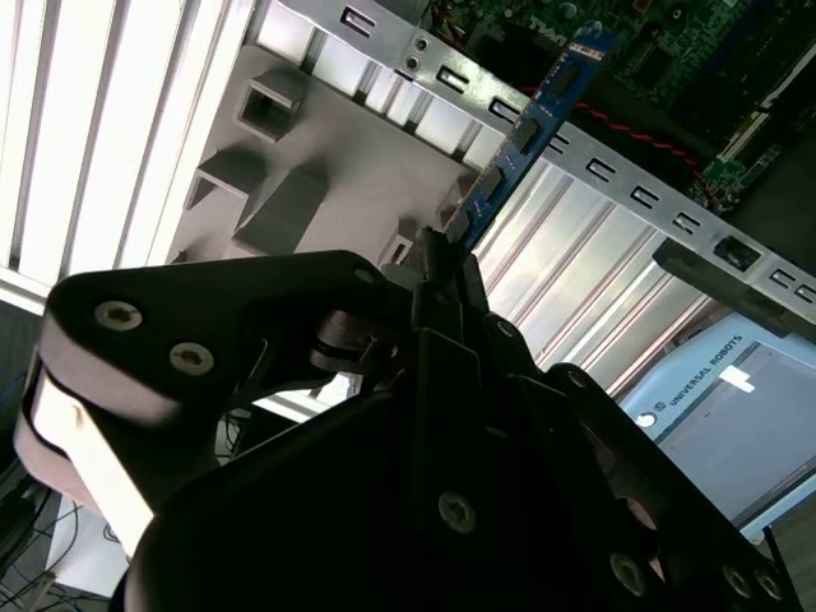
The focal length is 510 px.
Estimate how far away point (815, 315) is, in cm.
22.2
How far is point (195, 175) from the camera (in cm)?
33.0
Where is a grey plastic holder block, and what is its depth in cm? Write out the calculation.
Pixel: (270, 101)
Edges: (242, 93), (296, 113)
Apparent span = √((296 − 242)² + (113 − 93)²) = 58 px
Physical span ≈ 3.8 cm
Depth = focal length × physical span / apparent span = 510 × 3.8 / 58 = 33.4 cm
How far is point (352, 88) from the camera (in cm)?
34.0
